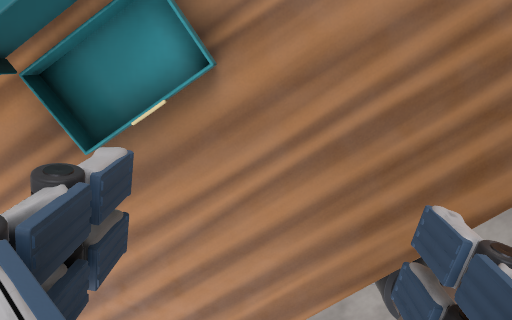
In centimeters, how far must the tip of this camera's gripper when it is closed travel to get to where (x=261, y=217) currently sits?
22.9

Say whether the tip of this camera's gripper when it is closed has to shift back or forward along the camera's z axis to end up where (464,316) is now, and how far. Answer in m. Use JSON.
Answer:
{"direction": "back", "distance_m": 0.027}

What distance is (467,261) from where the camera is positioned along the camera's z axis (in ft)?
0.388

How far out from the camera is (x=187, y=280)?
0.395 metres

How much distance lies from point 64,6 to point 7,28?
4.7cm

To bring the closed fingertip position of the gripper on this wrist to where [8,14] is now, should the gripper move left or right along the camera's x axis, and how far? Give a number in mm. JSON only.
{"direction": "left", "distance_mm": 180}

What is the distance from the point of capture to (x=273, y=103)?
0.339 metres

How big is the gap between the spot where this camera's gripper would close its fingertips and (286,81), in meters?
0.216

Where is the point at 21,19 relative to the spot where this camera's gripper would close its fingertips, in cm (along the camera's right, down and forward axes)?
(-18.3, -13.5, 11.0)

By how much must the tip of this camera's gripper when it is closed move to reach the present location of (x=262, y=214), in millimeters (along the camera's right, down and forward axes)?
(1, 30, 226)

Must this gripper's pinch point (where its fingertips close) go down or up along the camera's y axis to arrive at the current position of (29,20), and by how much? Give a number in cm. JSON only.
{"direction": "up", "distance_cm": 13.7}

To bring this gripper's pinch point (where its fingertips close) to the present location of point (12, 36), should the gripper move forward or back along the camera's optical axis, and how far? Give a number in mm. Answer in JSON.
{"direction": "forward", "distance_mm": 125}

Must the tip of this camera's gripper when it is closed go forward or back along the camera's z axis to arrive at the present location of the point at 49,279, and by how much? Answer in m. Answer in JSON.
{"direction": "back", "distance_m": 0.045}

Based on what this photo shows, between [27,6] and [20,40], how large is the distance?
0.169ft

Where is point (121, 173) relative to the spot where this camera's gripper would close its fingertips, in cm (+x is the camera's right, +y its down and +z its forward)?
(-5.6, -2.4, -2.0)

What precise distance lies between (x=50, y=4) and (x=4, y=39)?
0.152 feet

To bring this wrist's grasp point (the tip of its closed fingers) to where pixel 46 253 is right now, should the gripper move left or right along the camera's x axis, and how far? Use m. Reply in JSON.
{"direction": "left", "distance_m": 0.059}

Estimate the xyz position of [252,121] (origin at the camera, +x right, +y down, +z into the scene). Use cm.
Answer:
(-0.4, -3.9, 34.4)

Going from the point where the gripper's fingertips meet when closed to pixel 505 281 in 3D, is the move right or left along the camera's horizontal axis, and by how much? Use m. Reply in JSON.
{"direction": "right", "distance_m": 0.064}

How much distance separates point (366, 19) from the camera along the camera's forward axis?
0.318 metres
